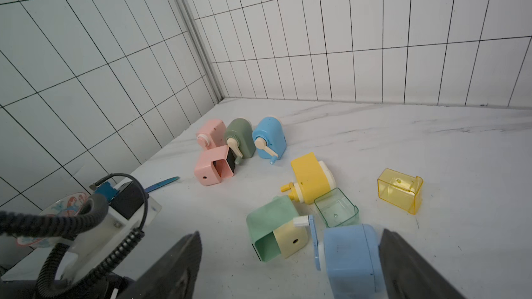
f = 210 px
<question>camera to the pink pencil sharpener @ (214, 169) distance pls
[cm] Format: JSON</question>
<answer>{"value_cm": 47.6}</answer>
<question>Moving forward 14 cm along where it's aimed, does the hand stay short of the light blue sharpener @ (269, 136)? Format: JSON</question>
<answer>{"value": true}</answer>
<question>Horizontal alignment with the green sharpener @ (237, 136) requires moving which way, left or right? Format: JSON</question>
<answer>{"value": "left"}</answer>
<question>What forward distance along the gripper's pointing direction separates the fingertips from the green sharpener @ (237, 136) in cm? Format: JSON</question>
<answer>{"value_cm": 38.0}</answer>
